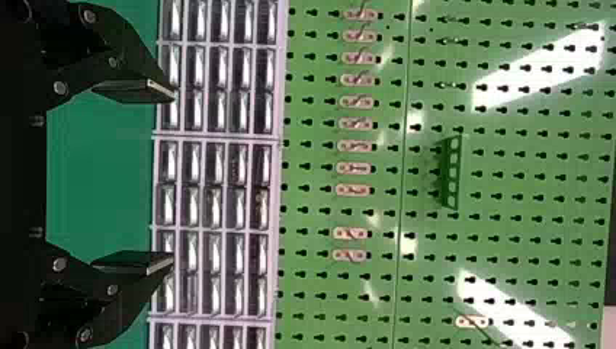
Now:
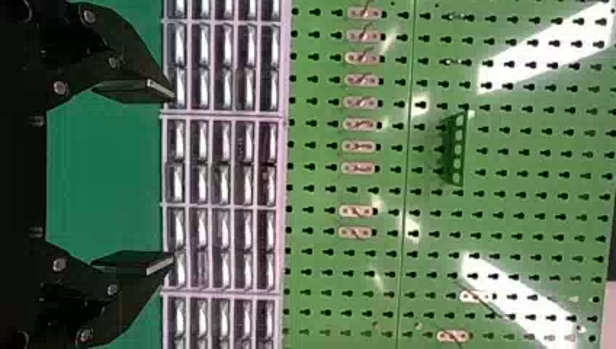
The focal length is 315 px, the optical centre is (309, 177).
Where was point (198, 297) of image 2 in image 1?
[186, 323]
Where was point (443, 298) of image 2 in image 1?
[439, 323]
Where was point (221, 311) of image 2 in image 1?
[210, 339]
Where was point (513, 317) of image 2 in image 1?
[510, 344]
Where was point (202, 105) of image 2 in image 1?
[195, 127]
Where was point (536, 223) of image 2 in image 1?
[532, 247]
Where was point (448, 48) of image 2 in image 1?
[442, 72]
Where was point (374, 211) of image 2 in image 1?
[368, 233]
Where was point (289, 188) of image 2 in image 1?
[283, 209]
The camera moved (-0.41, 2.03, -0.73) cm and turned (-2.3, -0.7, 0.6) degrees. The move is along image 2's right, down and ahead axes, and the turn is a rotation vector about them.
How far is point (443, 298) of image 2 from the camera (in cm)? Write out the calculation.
Same point in image 1: (439, 323)
Lens distortion: small
Without the rotation = (439, 323) rotated by (2.3, 0.7, -0.6) degrees = (443, 307)
Parallax in y = 307 - 298 = 9 px, too small to triangulate
Estimated depth ≈ 74.4 cm
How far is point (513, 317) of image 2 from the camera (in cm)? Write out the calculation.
Same point in image 1: (510, 344)
Lens distortion: small
Without the rotation = (510, 344) rotated by (2.3, 0.7, -0.6) degrees = (513, 327)
Parallax in y = 327 - 317 = 10 px
Pixels from centre = 327 - 177 = 150 px
Depth = (focal length × move down - pixels from centre × move ahead) / parallax = (315 × 2.03 - 150 × (-0.73)) / 10 = (639.45 - (-109.5)) / 10 = 748.95 / 10 = 74.9 cm
